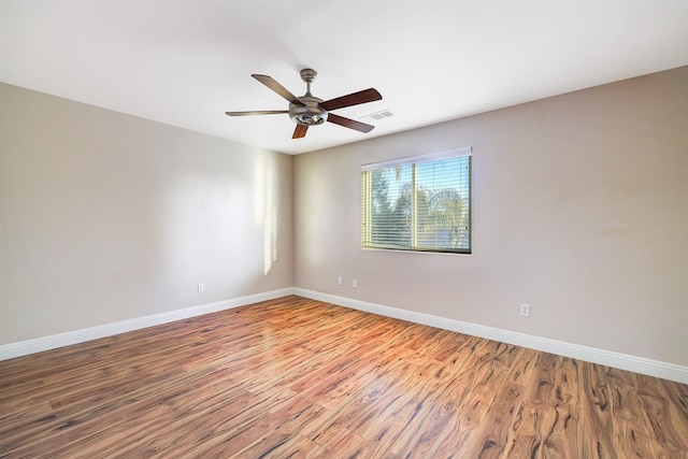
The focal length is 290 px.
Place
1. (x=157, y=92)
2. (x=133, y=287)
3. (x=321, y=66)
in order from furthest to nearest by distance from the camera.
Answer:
(x=133, y=287) > (x=157, y=92) > (x=321, y=66)

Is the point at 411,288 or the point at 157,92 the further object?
the point at 411,288

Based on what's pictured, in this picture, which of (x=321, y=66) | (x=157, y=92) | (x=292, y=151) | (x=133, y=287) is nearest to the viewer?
(x=321, y=66)

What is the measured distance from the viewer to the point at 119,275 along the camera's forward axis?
3379 mm

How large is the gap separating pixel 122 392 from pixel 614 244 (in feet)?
13.9

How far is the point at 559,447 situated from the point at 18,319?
175 inches

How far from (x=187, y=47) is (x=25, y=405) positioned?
109 inches

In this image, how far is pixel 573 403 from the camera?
6.76 ft

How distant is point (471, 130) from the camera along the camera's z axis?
3.38 m

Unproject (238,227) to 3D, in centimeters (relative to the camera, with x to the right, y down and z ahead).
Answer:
(-164, -3, 455)

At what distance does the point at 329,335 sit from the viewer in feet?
11.0

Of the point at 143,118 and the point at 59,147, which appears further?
the point at 143,118

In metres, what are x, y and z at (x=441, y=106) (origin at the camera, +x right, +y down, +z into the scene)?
(1.05, -1.32, 3.15)

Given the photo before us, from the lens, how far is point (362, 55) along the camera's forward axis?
7.31 ft

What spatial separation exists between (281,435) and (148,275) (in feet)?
9.30

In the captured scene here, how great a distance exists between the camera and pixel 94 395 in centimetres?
217

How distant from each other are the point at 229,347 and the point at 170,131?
2.81 m

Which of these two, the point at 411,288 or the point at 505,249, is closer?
the point at 505,249

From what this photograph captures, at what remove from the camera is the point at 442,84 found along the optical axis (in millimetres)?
2658

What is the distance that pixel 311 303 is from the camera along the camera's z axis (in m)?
4.72

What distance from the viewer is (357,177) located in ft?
14.7

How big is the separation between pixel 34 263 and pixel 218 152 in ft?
7.76

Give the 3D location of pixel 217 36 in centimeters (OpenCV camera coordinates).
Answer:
(-87, -133, 201)
